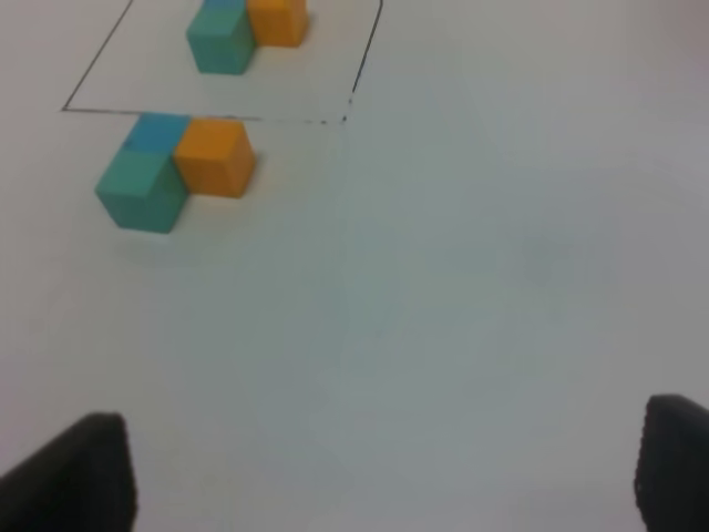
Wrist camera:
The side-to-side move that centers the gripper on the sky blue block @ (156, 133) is 12.9 cm to the left.
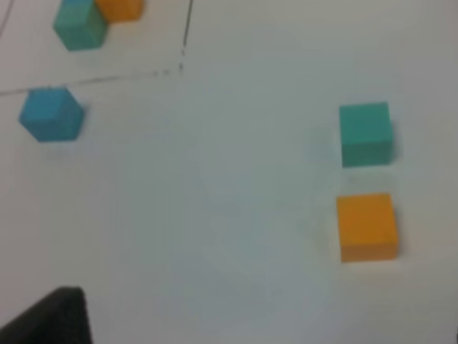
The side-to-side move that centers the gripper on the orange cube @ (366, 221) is 8.4 cm to the right.
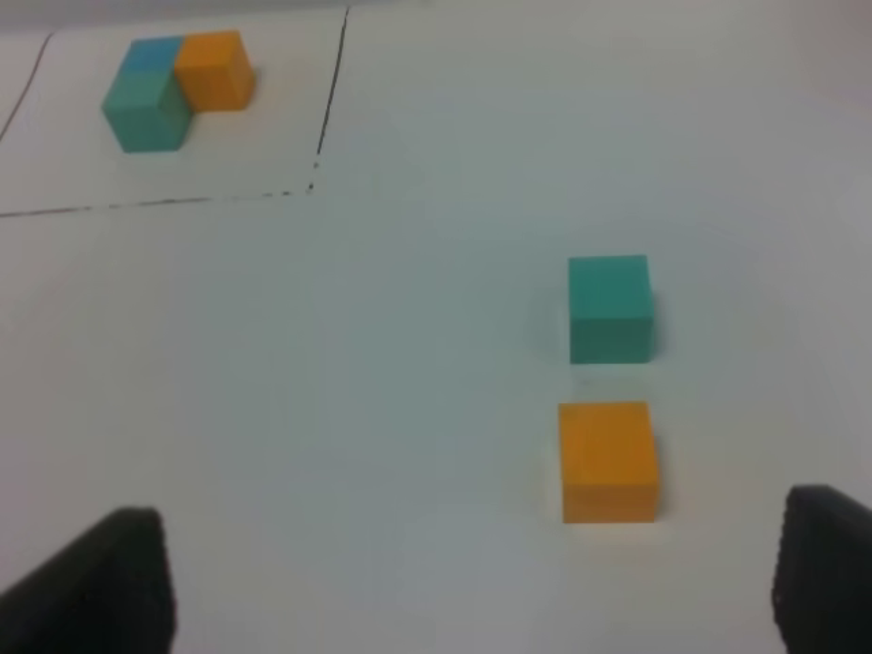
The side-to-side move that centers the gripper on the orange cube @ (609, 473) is 7.4 cm to the right.
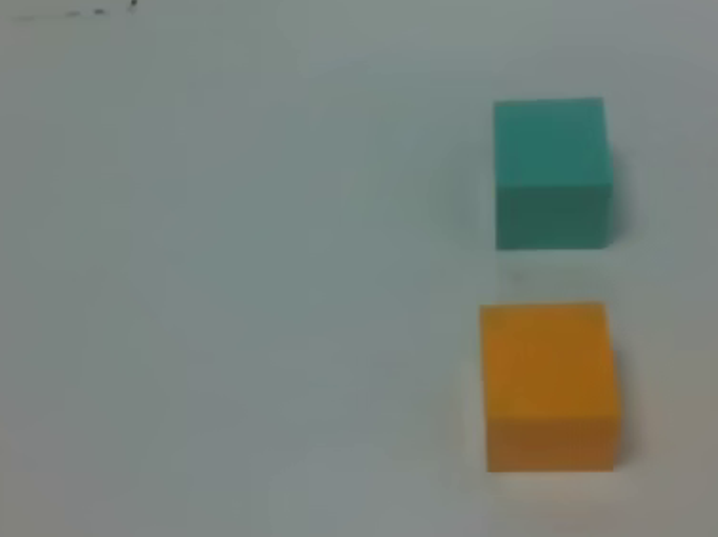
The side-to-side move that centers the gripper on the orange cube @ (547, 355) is 7.5 cm to the right.
